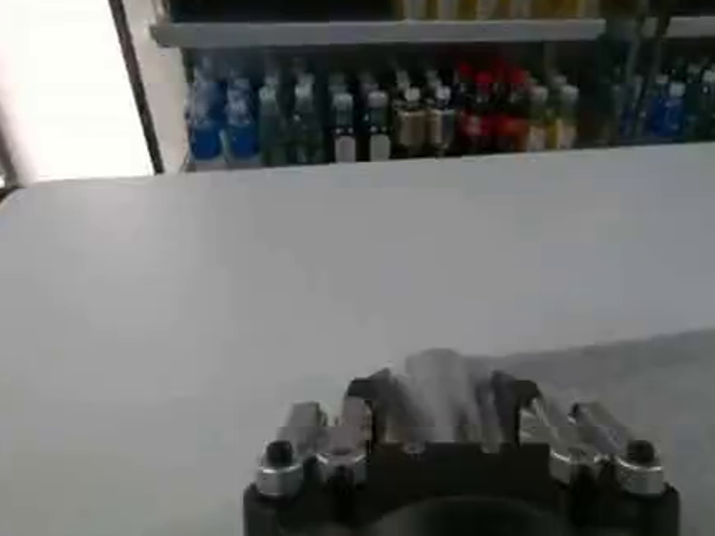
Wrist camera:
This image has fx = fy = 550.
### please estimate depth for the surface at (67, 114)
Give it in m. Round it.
1.8 m

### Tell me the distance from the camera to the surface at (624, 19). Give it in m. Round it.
1.0 m

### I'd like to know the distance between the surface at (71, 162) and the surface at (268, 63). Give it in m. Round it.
1.1 m

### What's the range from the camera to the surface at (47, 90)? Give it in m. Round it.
1.7 m

